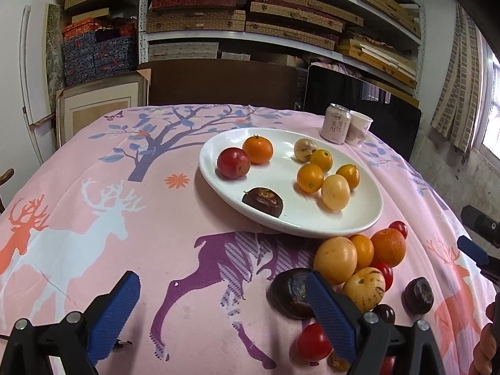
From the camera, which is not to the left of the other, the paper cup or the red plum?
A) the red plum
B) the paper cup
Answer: B) the paper cup
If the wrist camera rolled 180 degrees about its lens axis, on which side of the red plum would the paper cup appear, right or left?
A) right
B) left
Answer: B) left
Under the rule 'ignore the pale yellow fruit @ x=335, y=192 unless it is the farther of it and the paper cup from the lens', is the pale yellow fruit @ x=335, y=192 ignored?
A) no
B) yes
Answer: B) yes
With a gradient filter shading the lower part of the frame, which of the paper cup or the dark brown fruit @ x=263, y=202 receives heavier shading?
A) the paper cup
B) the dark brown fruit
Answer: B) the dark brown fruit
